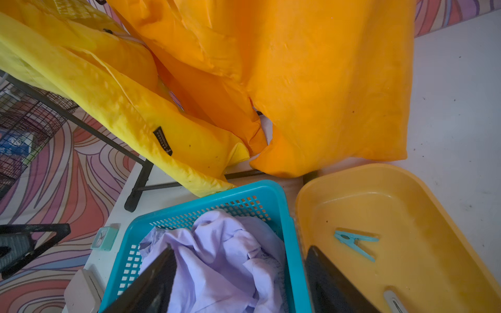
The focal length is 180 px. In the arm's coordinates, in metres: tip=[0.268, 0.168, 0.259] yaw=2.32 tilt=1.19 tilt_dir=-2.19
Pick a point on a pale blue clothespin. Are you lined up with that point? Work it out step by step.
Pale blue clothespin: pixel (348, 238)
Spot straight below the gripper: (299, 283)
Gap right in the image ≈ 0.069 m
Gap up in the image ≈ 0.060 m
Image right, in the arm's axes = (cos(yaw), sin(yaw)) = (cos(2.32), sin(2.32)) = (-0.681, 0.732)
Image up, in the arm's axes = (-sin(yaw), cos(yaw)) = (-0.732, -0.681)
Move = gap right × image right + gap up × image up = 0.069 × (-0.681, 0.732) + 0.060 × (-0.732, -0.681) = (-0.091, 0.010) m
New position = tip + move = (0.268, 0.168) + (-0.091, 0.010) = (0.177, 0.178) m
Distance to move = √((-0.091)² + 0.010²) = 0.092 m
Lined up (within 0.02 m)? 0.092 ≥ 0.02, so no
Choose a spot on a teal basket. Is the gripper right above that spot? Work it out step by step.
Teal basket: pixel (258, 199)
Spot straight below the gripper: (299, 283)
Gap right in the image ≈ -0.053 m
Gap up in the image ≈ 0.116 m
Image right, in the arm's axes = (cos(yaw), sin(yaw)) = (cos(2.32), sin(2.32)) = (-0.681, 0.732)
Image up, in the arm's axes = (-sin(yaw), cos(yaw)) = (-0.732, -0.681)
Move = gap right × image right + gap up × image up = -0.053 × (-0.681, 0.732) + 0.116 × (-0.732, -0.681) = (-0.049, -0.118) m
New position = tip + move = (0.268, 0.168) + (-0.049, -0.118) = (0.219, 0.050) m
Distance to move = √((-0.049)² + (-0.118)²) = 0.128 m
Lined up (within 0.02 m)? 0.128 ≥ 0.02, so no
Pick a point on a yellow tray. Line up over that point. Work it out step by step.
Yellow tray: pixel (373, 198)
Spot straight below the gripper: (299, 283)
Gap right in the image ≈ 0.124 m
Gap up in the image ≈ 0.113 m
Image right, in the arm's axes = (cos(yaw), sin(yaw)) = (cos(2.32), sin(2.32)) = (-0.681, 0.732)
Image up, in the arm's axes = (-sin(yaw), cos(yaw)) = (-0.732, -0.681)
Move = gap right × image right + gap up × image up = 0.124 × (-0.681, 0.732) + 0.113 × (-0.732, -0.681) = (-0.167, 0.014) m
New position = tip + move = (0.268, 0.168) + (-0.167, 0.014) = (0.101, 0.182) m
Distance to move = √((-0.167)² + 0.014²) = 0.168 m
Lined up already (within 0.02 m)? 0.168 ≥ 0.02, so no
